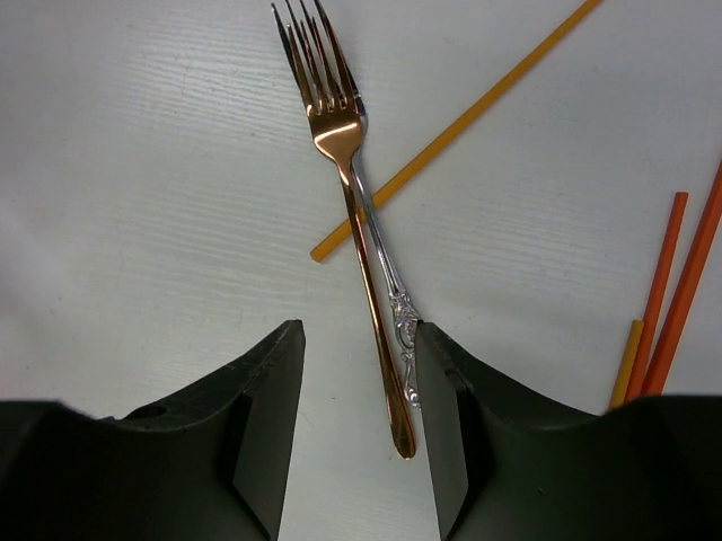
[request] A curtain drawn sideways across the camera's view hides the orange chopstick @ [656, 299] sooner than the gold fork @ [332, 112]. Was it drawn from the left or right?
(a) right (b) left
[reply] (a) right
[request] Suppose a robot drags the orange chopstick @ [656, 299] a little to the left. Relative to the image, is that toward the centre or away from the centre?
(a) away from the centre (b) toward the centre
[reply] (b) toward the centre
